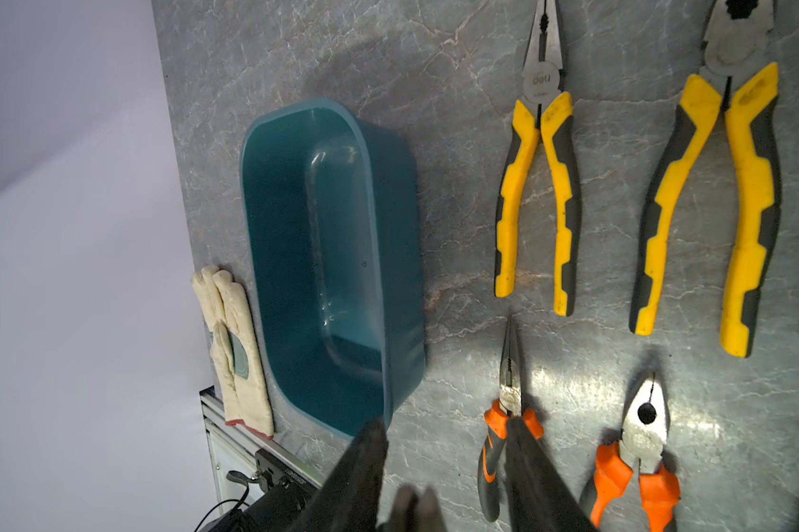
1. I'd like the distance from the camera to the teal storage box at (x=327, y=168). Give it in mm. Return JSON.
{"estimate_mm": 308}
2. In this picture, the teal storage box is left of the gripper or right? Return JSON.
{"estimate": "left"}
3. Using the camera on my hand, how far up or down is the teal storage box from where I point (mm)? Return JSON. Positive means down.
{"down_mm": -23}
